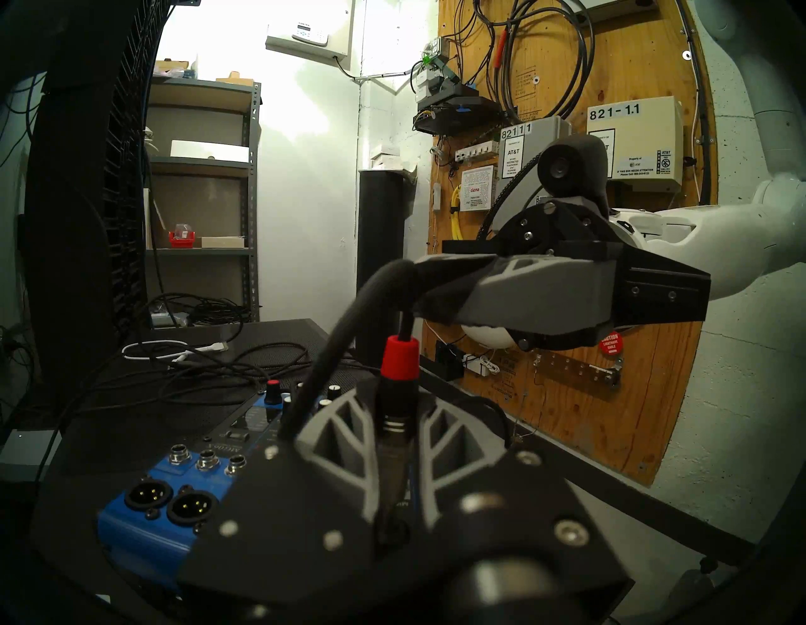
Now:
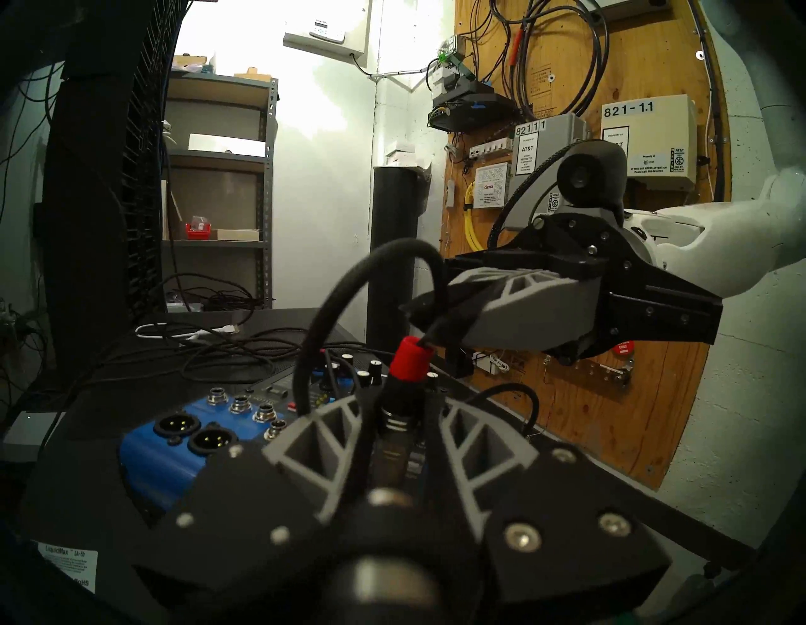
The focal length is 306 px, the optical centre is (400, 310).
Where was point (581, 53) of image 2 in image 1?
[566, 54]
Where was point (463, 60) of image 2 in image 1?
[447, 62]
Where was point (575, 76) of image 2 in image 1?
[560, 78]
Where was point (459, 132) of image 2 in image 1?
[444, 135]
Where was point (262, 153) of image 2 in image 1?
[246, 158]
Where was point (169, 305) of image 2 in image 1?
[154, 316]
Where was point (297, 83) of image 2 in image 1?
[281, 86]
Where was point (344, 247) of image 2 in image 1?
[331, 251]
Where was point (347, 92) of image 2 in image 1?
[331, 95]
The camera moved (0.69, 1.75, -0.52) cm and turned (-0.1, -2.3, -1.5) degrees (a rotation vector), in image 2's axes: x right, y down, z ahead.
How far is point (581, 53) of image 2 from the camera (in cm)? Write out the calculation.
Same point in image 1: (566, 54)
Lens distortion: too large to triangulate
Depth: about 87.5 cm
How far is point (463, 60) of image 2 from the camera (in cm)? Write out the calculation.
Same point in image 1: (447, 62)
Lens distortion: too large to triangulate
Depth: about 136.6 cm
